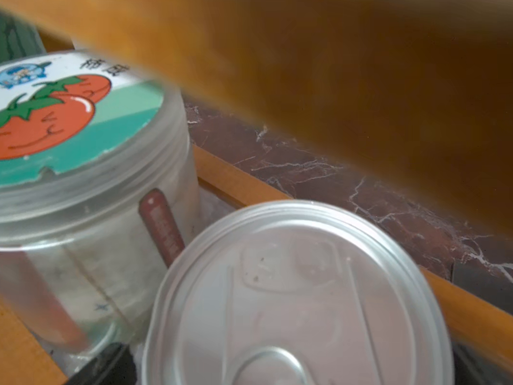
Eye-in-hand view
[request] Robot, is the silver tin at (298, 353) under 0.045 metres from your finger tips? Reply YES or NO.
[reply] YES
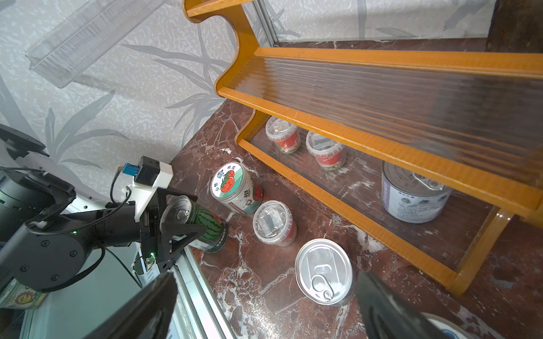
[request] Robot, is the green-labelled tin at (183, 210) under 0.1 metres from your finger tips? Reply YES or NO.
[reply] NO
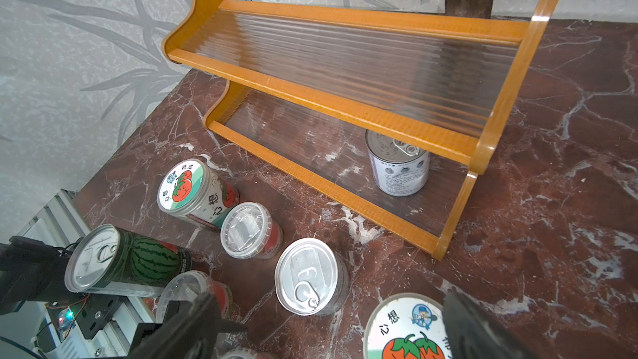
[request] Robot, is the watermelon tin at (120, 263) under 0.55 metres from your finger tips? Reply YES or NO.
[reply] YES
